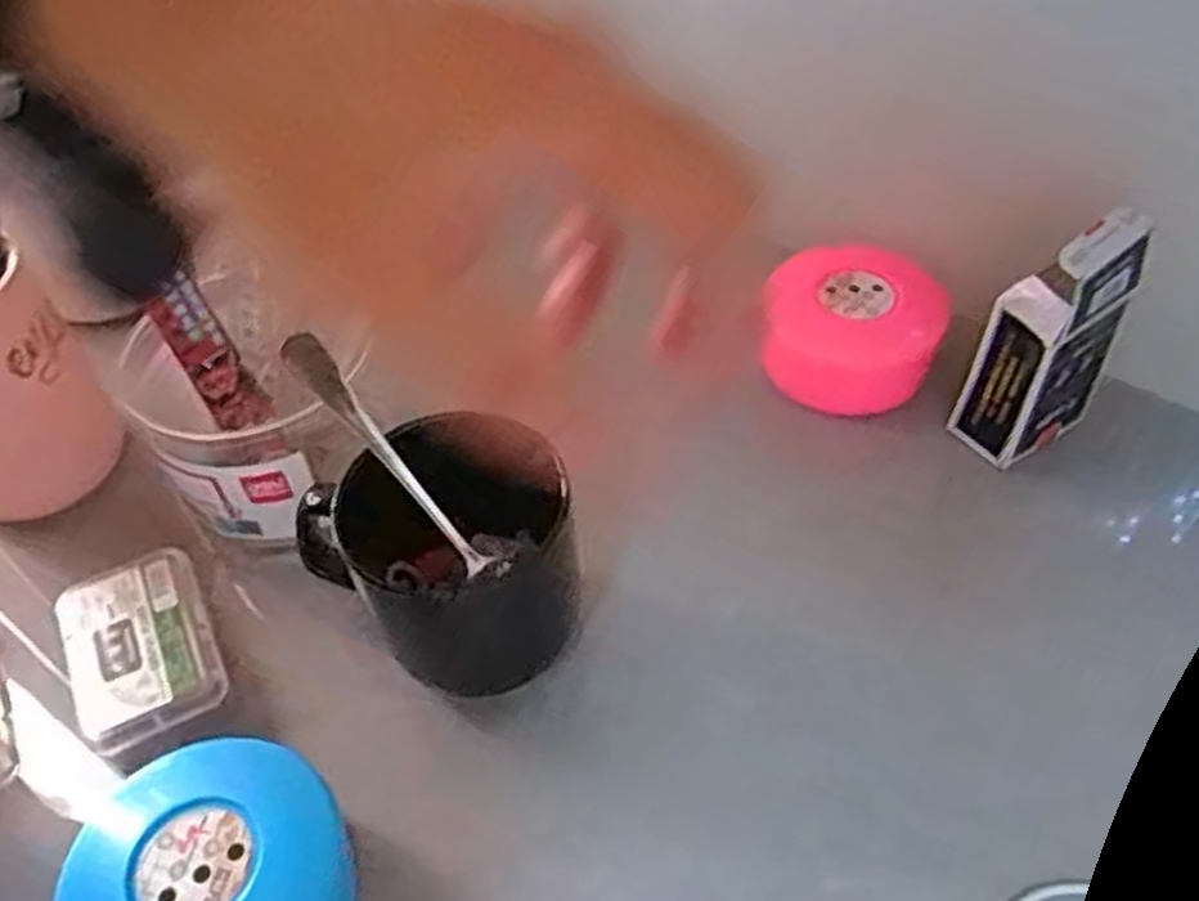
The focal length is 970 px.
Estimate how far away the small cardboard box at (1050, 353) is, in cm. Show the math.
Edges: (1114, 209), (1006, 468)
Physical size ≈ 13.4 cm
Size in the image = sqrt((1114 - 1006)^2 + (468 - 209)^2) = 281 px
Distance = focal length * physical size / size in the image = 970 * 13.4 / 281 = 46.3 cm
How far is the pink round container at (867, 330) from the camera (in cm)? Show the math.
Edges: (764, 322), (950, 322)
Physical size ≈ 10.1 cm
Size in the image = 950 - 764 = 186 px
Distance = focal length * physical size / size in the image = 970 * 10.1 / 186 = 52.7 cm
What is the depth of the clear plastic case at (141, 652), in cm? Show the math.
Edges: (109, 570), (165, 731)
Physical size ≈ 7.4 cm
Size in the image = sqrt((165 - 109)^2 + (731 - 570)^2) = 170 px
Distance = focal length * physical size / size in the image = 970 * 7.4 / 170 = 42.2 cm
